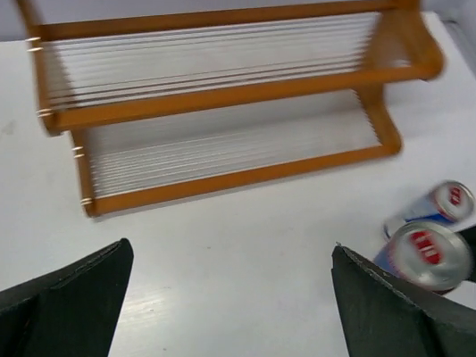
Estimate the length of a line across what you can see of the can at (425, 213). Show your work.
True size ≈ 13.1 cm
Opposite edges: (385, 234), (469, 192)
Apparent size = √((469 − 385)² + (234 − 192)²) = 94 px
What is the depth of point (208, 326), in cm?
45.1
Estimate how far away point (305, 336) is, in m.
0.464
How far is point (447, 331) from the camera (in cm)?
6.4
